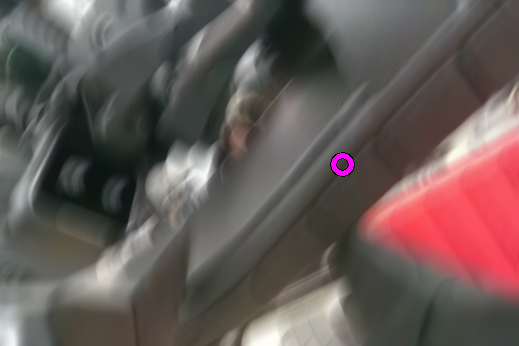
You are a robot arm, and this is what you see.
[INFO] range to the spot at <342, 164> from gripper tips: 1.6 inches
